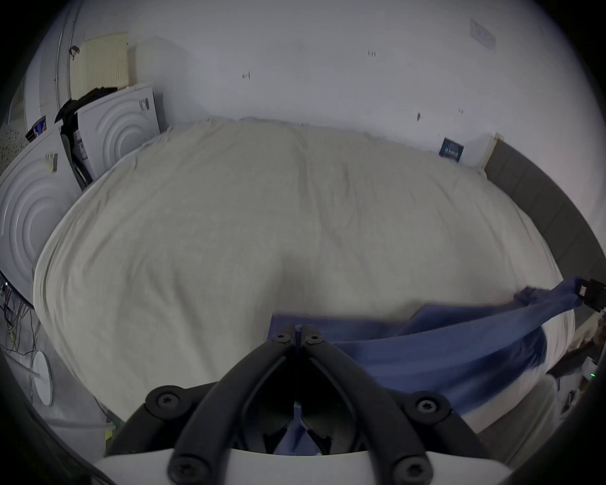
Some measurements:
[request] what is distance of the surface at (435, 219) to the camera
Use centimetres. Leave out the unit.
[reply] 35.5
[request] Measure how far the surface at (435, 219) and the surface at (300, 257) are from each other. Use centimetres. Leave out the unit.
[reply] 32.8
[request] closest to cam between the surface at (341, 358) and the surface at (355, 227)?
[reply] surface at (341, 358)
[request] If you measured straight from the surface at (355, 227) to the surface at (446, 318) with a ruler, what would you get in centimetres? Leave out the unit.
[reply] 19.9
[request] distance camera the surface at (196, 277)
Use centimetres. Leave out the unit.
[reply] 21.8
